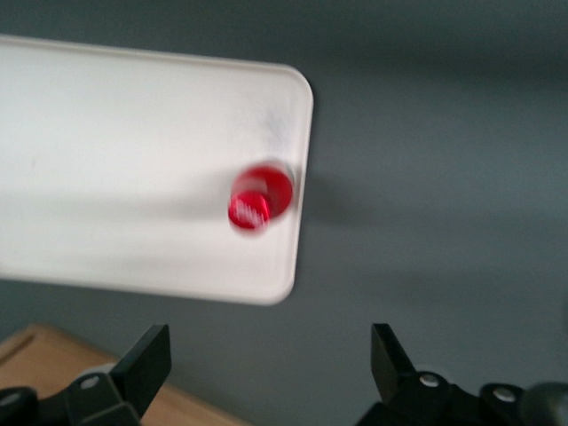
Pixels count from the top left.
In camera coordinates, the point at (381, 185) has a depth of 39cm.
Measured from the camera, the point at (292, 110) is 37cm away.
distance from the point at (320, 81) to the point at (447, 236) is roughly 23cm
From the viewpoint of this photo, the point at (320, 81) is 37cm away.
